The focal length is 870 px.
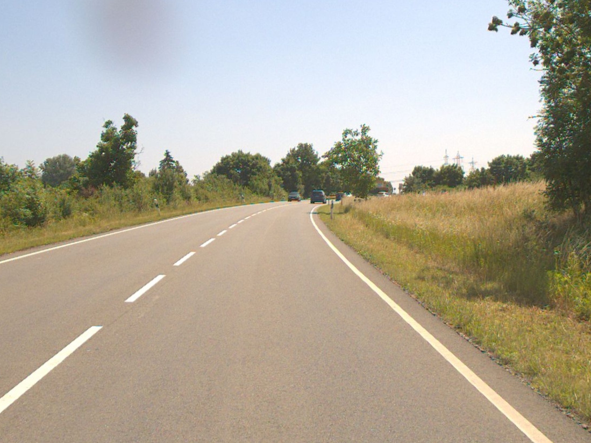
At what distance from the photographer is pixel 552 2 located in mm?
18980

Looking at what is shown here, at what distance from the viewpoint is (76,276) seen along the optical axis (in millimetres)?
14837

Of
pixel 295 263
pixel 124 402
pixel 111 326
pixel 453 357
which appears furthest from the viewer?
pixel 295 263

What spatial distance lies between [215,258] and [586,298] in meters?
9.55

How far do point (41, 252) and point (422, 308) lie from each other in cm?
1164

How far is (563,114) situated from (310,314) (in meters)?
12.9

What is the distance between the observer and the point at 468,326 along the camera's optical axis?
10.1 m

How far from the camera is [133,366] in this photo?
7.51 metres

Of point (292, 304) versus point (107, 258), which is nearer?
point (292, 304)

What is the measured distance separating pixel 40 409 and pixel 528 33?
17055mm

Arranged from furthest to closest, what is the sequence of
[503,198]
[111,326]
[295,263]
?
1. [503,198]
2. [295,263]
3. [111,326]

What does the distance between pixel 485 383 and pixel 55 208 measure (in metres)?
31.1

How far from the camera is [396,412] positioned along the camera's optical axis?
6128mm

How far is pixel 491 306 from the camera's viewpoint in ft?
39.3

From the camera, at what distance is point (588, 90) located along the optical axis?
19.4 metres

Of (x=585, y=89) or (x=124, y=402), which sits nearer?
(x=124, y=402)

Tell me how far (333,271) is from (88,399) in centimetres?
1040

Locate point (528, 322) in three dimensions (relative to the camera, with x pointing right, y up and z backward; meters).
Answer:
(2.82, -1.17, -10.61)

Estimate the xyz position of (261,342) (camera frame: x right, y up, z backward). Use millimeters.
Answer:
(-341, -1152, -8706)

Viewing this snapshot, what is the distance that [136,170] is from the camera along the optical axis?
183 feet

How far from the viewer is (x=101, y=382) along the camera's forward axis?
6.85m

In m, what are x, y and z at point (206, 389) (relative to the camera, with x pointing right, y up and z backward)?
(-0.69, -1.24, -6.75)

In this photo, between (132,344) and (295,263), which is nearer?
(132,344)
